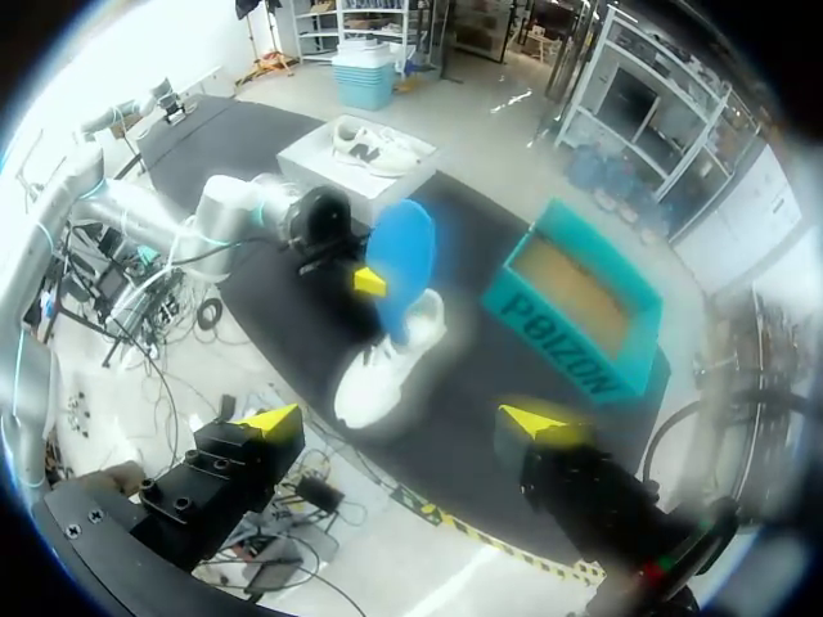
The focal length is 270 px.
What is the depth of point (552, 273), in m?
0.62
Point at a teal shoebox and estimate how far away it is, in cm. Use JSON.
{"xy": [567, 292], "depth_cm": 60.4}
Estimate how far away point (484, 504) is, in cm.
43.7
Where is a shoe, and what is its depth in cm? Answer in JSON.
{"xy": [369, 391], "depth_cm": 45.4}
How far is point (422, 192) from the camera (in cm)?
71.0
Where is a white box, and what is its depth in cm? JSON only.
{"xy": [373, 198], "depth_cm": 57.0}
